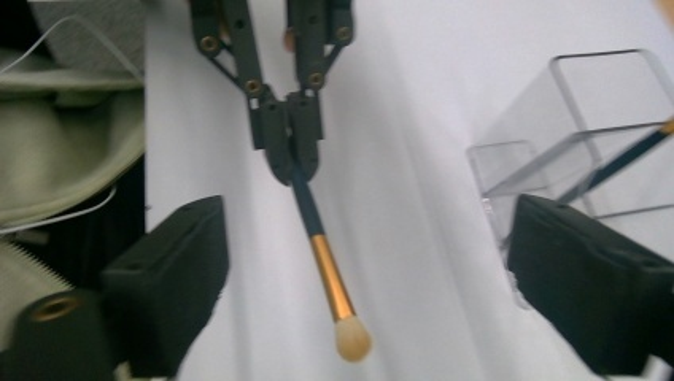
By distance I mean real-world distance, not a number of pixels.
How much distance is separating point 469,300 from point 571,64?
15.7cm

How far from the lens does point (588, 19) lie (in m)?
0.34

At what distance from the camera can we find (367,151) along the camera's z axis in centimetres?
26.7

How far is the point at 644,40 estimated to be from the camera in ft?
1.12

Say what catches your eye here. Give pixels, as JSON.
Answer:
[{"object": "clear box", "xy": [593, 102]}]

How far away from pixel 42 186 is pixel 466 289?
0.30 meters

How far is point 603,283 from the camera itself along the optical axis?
64 millimetres

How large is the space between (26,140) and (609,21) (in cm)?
52.7

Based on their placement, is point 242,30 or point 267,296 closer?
point 242,30

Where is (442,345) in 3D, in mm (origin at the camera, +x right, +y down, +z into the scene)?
(69, 101, 223)

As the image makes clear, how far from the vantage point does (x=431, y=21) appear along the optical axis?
1.054 ft

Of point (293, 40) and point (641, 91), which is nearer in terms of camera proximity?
point (293, 40)

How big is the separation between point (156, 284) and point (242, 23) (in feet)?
0.37

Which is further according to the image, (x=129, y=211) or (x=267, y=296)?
(x=129, y=211)

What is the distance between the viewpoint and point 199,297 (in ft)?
0.26

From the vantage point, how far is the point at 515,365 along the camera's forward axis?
223 millimetres

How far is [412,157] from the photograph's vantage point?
269 mm

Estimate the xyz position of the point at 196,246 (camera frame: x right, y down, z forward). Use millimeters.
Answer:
(-31, 12, 76)
